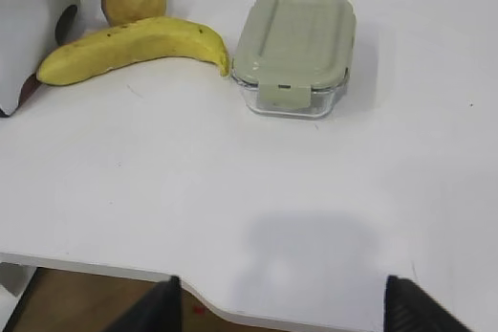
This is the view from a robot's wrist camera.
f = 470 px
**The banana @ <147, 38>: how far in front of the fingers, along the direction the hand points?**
42.2 cm forward.

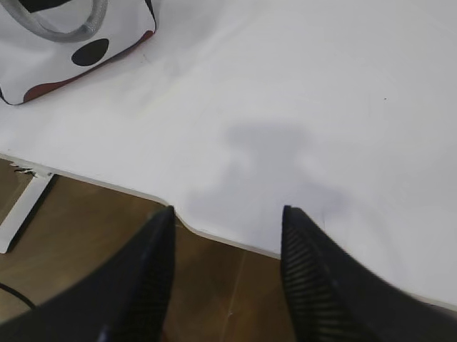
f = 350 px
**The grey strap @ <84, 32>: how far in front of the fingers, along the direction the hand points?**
31.6 cm forward.

